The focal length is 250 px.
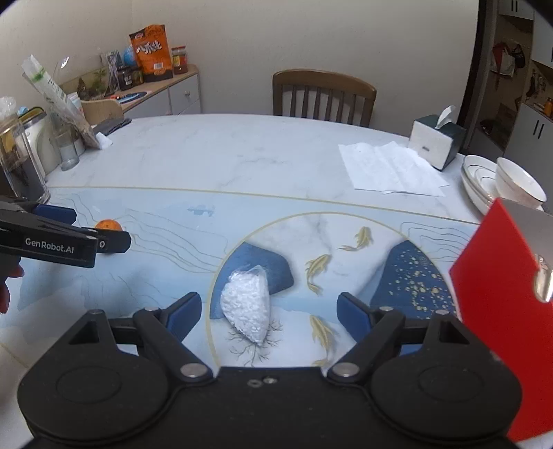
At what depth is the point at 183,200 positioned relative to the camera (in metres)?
0.32

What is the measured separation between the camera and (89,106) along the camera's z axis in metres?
0.55

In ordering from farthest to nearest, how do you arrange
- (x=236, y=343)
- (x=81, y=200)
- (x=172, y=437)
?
(x=81, y=200) > (x=236, y=343) > (x=172, y=437)

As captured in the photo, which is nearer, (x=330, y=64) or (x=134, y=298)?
(x=134, y=298)

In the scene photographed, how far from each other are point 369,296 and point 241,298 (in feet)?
0.40

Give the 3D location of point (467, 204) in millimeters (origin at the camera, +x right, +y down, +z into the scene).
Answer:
(331, -54, 340)

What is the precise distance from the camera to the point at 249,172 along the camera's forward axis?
0.37 meters

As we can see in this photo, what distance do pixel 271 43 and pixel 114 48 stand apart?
0.71 meters

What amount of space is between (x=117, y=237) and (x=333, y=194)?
26.5cm

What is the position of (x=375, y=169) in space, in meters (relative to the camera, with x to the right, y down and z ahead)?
(0.170, -0.109, 0.386)

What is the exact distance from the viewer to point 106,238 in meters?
0.17

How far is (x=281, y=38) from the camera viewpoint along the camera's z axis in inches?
34.31

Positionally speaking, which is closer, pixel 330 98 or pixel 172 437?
pixel 172 437

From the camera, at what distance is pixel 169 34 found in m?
0.87

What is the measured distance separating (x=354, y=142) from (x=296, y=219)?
265 mm

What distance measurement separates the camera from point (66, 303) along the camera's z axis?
20.4 centimetres

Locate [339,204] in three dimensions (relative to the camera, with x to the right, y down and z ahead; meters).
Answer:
(0.088, -0.040, 0.322)

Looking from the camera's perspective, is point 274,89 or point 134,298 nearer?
point 134,298

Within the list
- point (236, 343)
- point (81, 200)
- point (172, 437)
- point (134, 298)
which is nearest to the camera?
point (172, 437)

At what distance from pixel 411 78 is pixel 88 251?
1.29m

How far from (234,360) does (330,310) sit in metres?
0.09

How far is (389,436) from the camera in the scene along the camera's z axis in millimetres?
33

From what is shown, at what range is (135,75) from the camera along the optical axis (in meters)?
0.82
